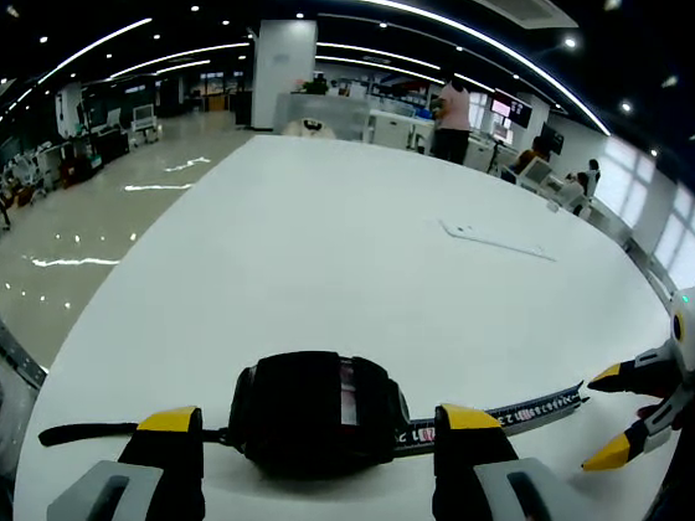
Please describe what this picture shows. A wide-angle view shows a black tape measure on a white table between gripper fingers with yellow tips, with another gripper at the right and people in a large office in the background.
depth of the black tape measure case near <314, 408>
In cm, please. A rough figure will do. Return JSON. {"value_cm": 8}
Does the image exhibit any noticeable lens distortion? Yes, the wide-angle lens visibly curves the straight lines of the scene, particularly toward the edges.
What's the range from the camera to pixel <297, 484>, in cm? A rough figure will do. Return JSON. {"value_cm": 12}
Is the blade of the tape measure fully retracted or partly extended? The blade is partly extended from its case.
